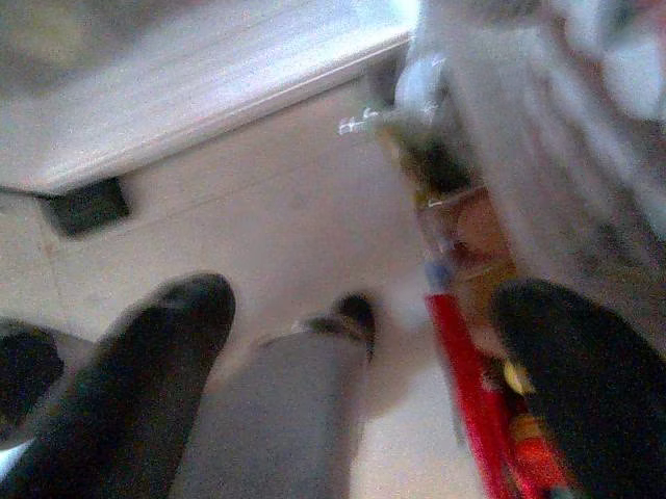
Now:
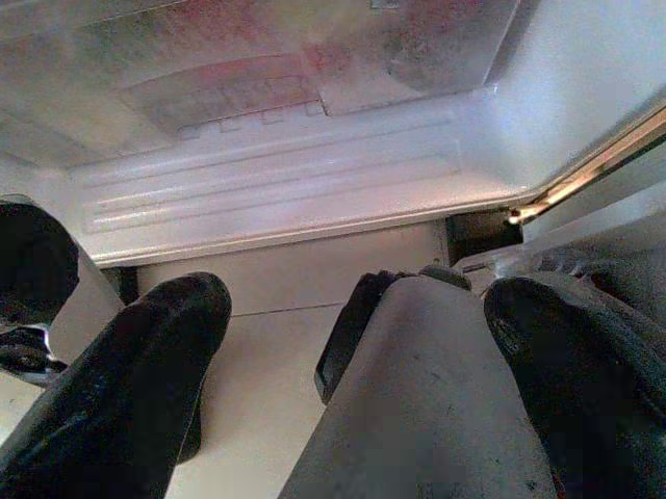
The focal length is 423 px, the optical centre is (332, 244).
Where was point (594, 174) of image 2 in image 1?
out of view
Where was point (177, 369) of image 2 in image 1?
on the gripper
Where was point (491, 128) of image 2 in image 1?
out of view
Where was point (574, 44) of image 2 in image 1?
out of view
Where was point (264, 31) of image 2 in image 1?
out of view
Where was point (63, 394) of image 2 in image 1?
on the gripper
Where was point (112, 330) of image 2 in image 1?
on the gripper
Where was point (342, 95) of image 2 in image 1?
out of view
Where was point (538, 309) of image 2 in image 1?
on the gripper
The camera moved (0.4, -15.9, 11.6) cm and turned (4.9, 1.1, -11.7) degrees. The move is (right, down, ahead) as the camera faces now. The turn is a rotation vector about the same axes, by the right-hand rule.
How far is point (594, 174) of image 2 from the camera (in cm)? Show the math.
Same point in image 1: out of view, so can't triangulate
Depth by eye ≈ 29.7 cm
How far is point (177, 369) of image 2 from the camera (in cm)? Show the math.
Same point in image 1: it moves with the camera, so can't triangulate
Depth by eye ≈ 7.5 cm
